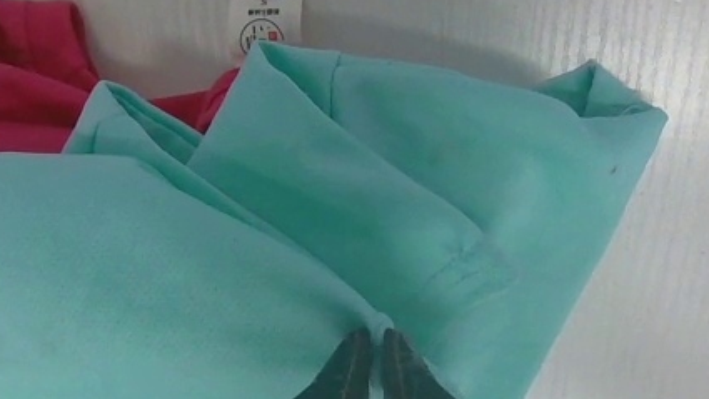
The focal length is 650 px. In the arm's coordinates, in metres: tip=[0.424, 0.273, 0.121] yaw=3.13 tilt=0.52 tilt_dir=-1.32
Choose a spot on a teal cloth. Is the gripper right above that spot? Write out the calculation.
Teal cloth: pixel (132, 292)
Going straight down, the gripper lands at: (394, 282)
Error right in the picture ≈ -0.062 m
Error up in the picture ≈ 0.005 m
Picture right, in the arm's axes = (cos(yaw), sin(yaw)) = (cos(3.13), sin(3.13)) = (-1.000, 0.012)
Picture up, in the arm's axes = (-sin(yaw), cos(yaw)) = (-0.012, -1.000)
Move = error right × picture right + error up × picture up = -0.062 × (-1.000, 0.012) + 0.005 × (-0.012, -1.000) = (0.062, -0.006) m
Target = tip + move = (0.424, 0.273) + (0.062, -0.006) = (0.486, 0.267) m
Distance to move = √(0.062² + (-0.006)²) = 0.062 m
Lined up (within 0.02 m)? 0.062 ≥ 0.02, so no
